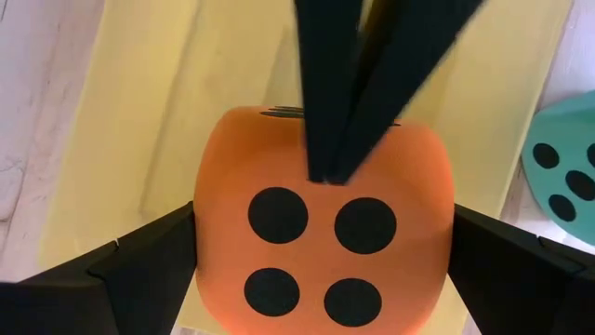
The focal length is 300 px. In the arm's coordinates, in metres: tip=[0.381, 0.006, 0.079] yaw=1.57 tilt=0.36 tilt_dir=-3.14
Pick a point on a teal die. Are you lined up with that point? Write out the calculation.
Teal die: at (559, 150)
Going straight down, the gripper lands at: (322, 219)
Offset right in the image: about 0.137 m
Offset up in the image: about 0.029 m
Image right, in the arm's axes = (cos(yaw), sin(yaw)) = (cos(1.57), sin(1.57)) = (0.001, 1.000)
Image up, in the arm's axes = (-sin(yaw), cos(yaw)) = (-1.000, 0.001)
Move = offset right * image right + offset up * image up = 0.137 * (0.001, 1.000) + 0.029 * (-1.000, 0.001) = (-0.029, 0.137) m
Target = tip + move = (0.381, 0.006) + (-0.029, 0.137) = (0.352, 0.143) m
Length of the move = sqrt((-0.029)^2 + 0.137^2) = 0.140 m
Lined up (within 0.02 m)? 0.140 >= 0.02, so no
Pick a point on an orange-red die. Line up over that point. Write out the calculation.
Orange-red die: at (323, 255)
Going straight down, the gripper lands at: (322, 219)
Offset right in the image: about -0.001 m
Offset up in the image: about -0.008 m
Image right, in the arm's axes = (cos(yaw), sin(yaw)) = (cos(1.57), sin(1.57)) = (0.001, 1.000)
Image up, in the arm's axes = (-sin(yaw), cos(yaw)) = (-1.000, 0.001)
Move = offset right * image right + offset up * image up = -0.001 * (0.001, 1.000) + (-0.008) * (-1.000, 0.001) = (0.008, -0.001) m
Target = tip + move = (0.381, 0.006) + (0.008, -0.001) = (0.389, 0.005) m
Length of the move = sqrt(0.008^2 + (-0.001)^2) = 0.008 m
Already lined up (within 0.02 m)? 0.008 < 0.02, so yes
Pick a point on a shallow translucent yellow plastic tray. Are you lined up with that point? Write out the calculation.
Shallow translucent yellow plastic tray: at (195, 57)
Going straight down, the gripper lands at: (322, 219)
Offset right in the image: about -0.072 m
Offset up in the image: about 0.087 m
Image right, in the arm's axes = (cos(yaw), sin(yaw)) = (cos(1.57), sin(1.57)) = (0.001, 1.000)
Image up, in the arm's axes = (-sin(yaw), cos(yaw)) = (-1.000, 0.001)
Move = offset right * image right + offset up * image up = -0.072 * (0.001, 1.000) + 0.087 * (-1.000, 0.001) = (-0.087, -0.072) m
Target = tip + move = (0.381, 0.006) + (-0.087, -0.072) = (0.294, -0.066) m
Length of the move = sqrt((-0.087)^2 + (-0.072)^2) = 0.113 m
Lined up (within 0.02 m)? 0.113 >= 0.02, so no
